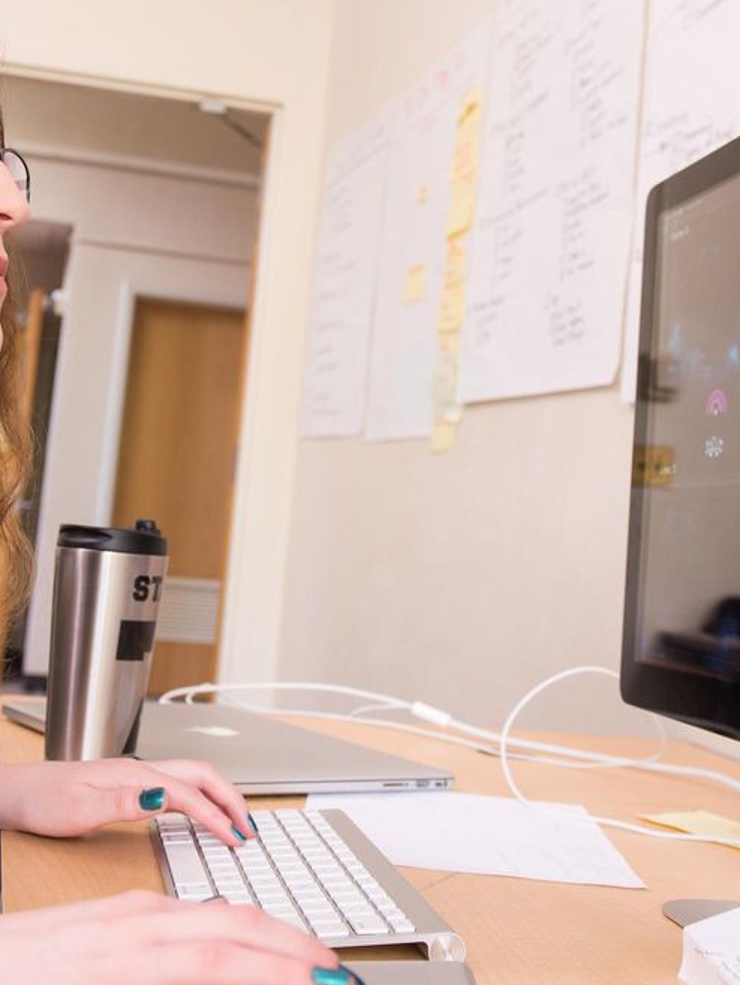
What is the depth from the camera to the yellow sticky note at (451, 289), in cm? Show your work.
Edge pixels: (458, 235), (449, 332)
Actual span across the view ≈ 17.5 cm
Span in pixels = √((458 − 449)² + (332 − 235)²) = 97 px
Focal length ≈ 1180 px
Distance = focal length × actual span / span in pixels = 1180 × 17.5 / 97 = 212.9 cm
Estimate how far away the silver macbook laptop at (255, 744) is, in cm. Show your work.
Edge pixels: (2, 705), (451, 781)
Actual span across the view ≈ 39.1 cm
Span in pixels = √((451 − 2)² + (781 − 705)²) = 455 px
Distance = focal length × actual span / span in pixels = 1180 × 39.1 / 455 = 101.4 cm
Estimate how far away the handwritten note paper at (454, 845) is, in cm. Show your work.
Edge pixels: (307, 807), (606, 834)
Actual span across the view ≈ 20.7 cm
Span in pixels = √((606 − 307)² + (834 − 807)²) = 300 px
Distance = focal length × actual span / span in pixels = 1180 × 20.7 / 300 = 81.4 cm
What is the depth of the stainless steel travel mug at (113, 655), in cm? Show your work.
Edge pixels: (113, 526), (98, 760)
Actual span across the view ≈ 18.5 cm
Span in pixels = √((113 − 98)² + (760 − 526)²) = 234 px
Distance = focal length × actual span / span in pixels = 1180 × 18.5 / 234 = 93.3 cm
